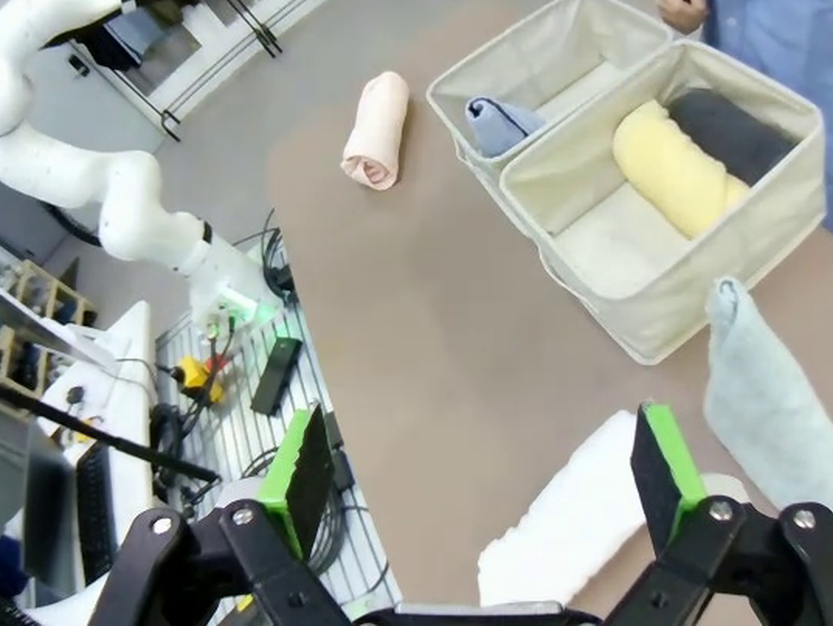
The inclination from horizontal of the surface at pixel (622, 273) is 2 degrees.
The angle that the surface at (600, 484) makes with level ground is 3 degrees.
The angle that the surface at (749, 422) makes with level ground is 77 degrees.
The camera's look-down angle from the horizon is 47 degrees.
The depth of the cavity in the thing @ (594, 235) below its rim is 13.5 centimetres.
